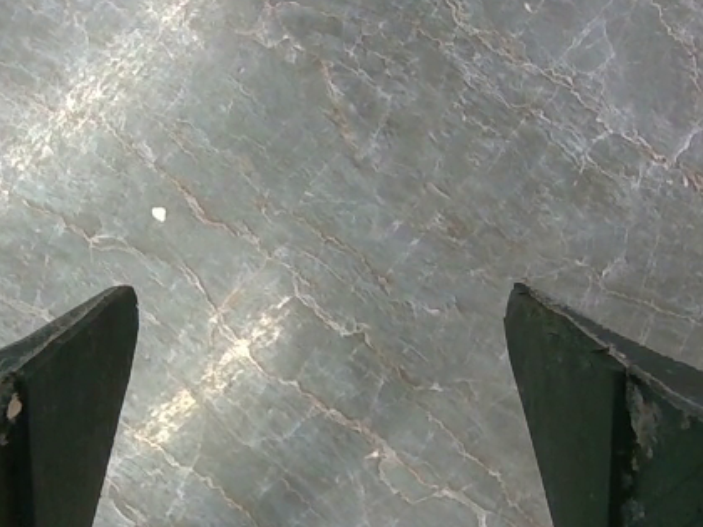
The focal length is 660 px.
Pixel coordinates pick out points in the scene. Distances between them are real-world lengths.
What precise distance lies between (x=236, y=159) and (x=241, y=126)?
16 mm

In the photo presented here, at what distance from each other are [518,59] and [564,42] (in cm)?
2.2

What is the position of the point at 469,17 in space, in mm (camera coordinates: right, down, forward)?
(53, -112, 292)

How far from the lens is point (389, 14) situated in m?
0.292

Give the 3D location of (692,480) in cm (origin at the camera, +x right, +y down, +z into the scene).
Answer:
(4.0, 2.5, 7.9)

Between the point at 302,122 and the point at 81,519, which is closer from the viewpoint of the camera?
the point at 81,519

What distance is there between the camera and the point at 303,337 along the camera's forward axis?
0.320 metres

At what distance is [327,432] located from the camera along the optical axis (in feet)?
1.078

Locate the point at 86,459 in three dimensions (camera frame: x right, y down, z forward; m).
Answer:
(-0.048, 0.036, 0.119)

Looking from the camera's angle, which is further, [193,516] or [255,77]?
[193,516]

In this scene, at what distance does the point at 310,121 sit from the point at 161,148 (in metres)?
0.071

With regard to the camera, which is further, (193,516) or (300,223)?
(193,516)

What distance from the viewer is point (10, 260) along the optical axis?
312 mm

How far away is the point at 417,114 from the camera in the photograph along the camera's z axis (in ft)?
0.984

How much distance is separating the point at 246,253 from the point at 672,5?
225 mm

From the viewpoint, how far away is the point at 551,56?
0.295m

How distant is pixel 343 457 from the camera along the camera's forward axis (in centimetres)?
33.1

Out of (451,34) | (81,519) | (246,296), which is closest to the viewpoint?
(81,519)

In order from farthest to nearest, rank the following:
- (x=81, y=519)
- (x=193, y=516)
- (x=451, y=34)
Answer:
1. (x=193, y=516)
2. (x=451, y=34)
3. (x=81, y=519)

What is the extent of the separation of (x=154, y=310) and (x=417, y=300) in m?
0.127

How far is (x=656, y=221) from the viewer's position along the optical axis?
0.310 metres

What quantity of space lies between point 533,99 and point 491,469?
0.593 feet

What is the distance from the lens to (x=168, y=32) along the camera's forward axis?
29.3 centimetres
